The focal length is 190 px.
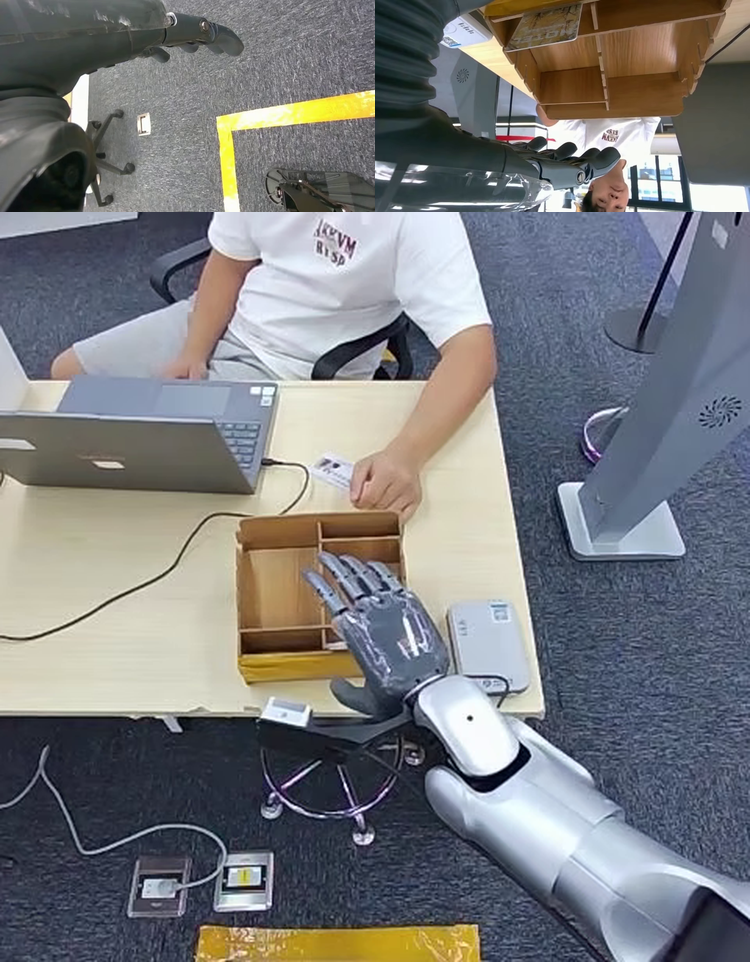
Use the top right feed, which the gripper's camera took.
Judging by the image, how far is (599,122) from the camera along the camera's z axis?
3.166ft

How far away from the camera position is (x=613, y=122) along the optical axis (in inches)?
37.88

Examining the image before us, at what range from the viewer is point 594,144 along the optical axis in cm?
95.2
